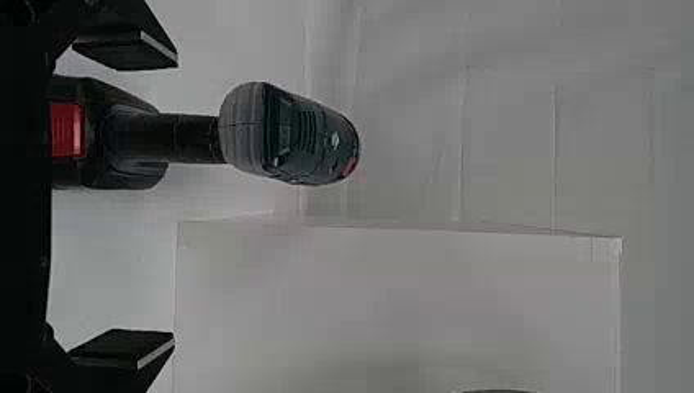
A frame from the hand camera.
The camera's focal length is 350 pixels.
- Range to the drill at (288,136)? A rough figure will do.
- 16 cm.
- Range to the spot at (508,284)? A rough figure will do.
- 31 cm.
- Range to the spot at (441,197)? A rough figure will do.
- 89 cm.
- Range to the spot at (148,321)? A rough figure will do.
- 30 cm.
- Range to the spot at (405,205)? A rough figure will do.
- 89 cm.
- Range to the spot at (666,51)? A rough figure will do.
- 87 cm.
